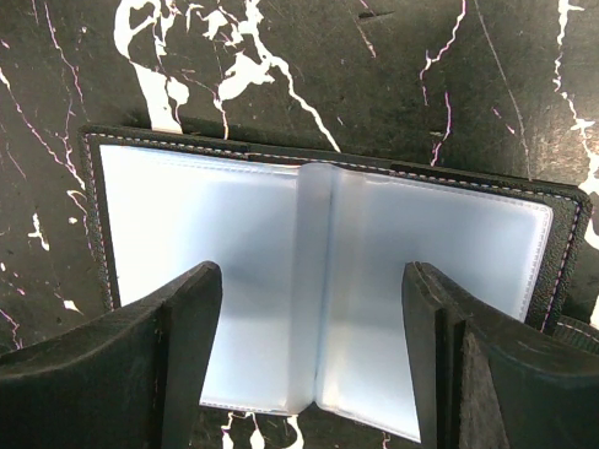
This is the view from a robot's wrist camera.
- Compute the depth of the surface at (96, 10) in camera coordinates. Round it.
- Approx. 6 in
- Compute the depth of the surface at (279, 308) in camera coordinates. Round it.
- Approx. 6 in
- Compute the depth of the surface at (394, 176) in camera coordinates. Round it.
- Approx. 6 in
- Compute the depth of the surface at (524, 330) in camera coordinates. Round it.
- Approx. 3 in
- Compute the depth of the surface at (285, 444) in camera coordinates. Round it.
- Approx. 8 in
